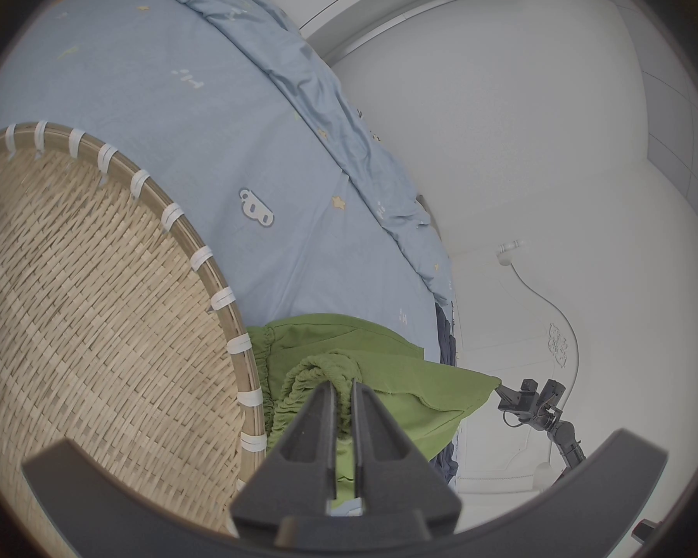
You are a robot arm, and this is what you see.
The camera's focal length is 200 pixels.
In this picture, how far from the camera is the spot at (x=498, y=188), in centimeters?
133

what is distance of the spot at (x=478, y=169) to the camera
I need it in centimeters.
126

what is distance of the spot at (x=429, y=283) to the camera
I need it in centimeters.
75

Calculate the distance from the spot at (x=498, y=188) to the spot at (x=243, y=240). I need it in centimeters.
188

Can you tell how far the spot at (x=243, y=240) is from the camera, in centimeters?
19

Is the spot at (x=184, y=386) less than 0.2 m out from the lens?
Yes.

